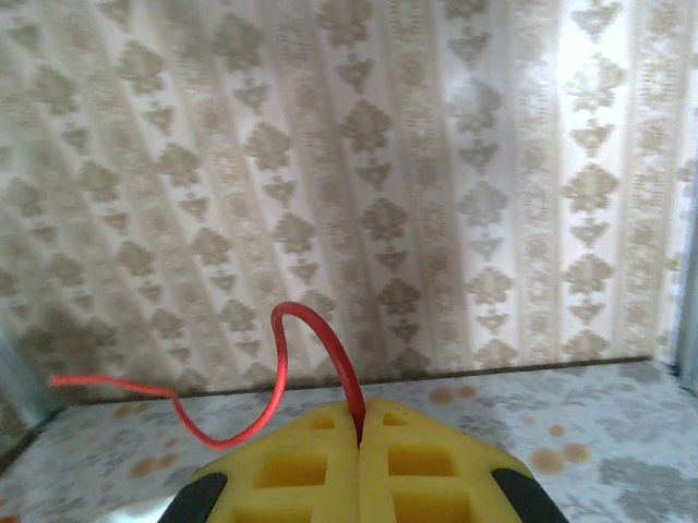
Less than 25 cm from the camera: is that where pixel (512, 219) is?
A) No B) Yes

A

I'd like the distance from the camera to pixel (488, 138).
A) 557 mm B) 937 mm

A

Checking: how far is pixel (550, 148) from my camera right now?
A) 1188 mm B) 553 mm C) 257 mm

B

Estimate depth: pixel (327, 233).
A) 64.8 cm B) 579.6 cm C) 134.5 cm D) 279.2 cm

A

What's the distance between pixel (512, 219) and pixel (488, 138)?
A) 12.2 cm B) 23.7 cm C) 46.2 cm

A

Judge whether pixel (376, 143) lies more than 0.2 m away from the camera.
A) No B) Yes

B

